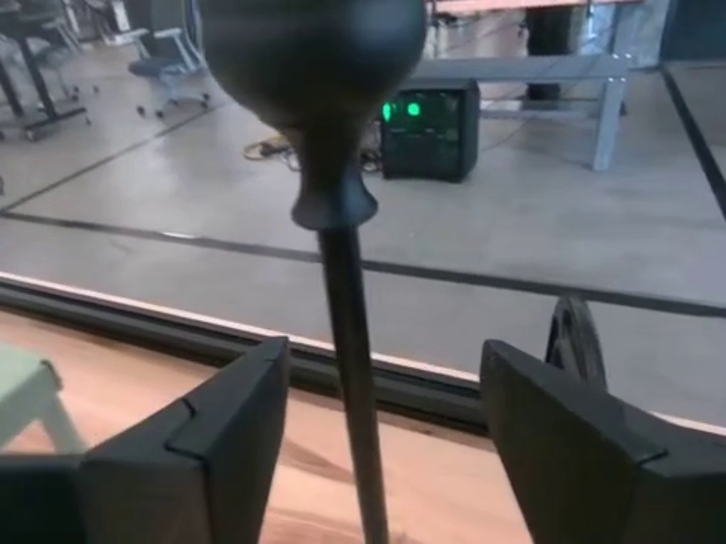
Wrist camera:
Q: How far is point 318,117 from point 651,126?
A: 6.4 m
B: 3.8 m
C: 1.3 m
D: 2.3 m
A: B
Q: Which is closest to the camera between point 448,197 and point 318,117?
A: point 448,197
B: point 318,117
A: B
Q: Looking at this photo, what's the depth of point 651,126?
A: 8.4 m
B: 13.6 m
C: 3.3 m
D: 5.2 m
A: C
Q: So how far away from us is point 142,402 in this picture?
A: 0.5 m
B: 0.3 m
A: B
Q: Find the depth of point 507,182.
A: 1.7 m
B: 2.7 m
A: B
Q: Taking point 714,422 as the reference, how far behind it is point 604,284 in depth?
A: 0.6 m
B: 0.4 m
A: A
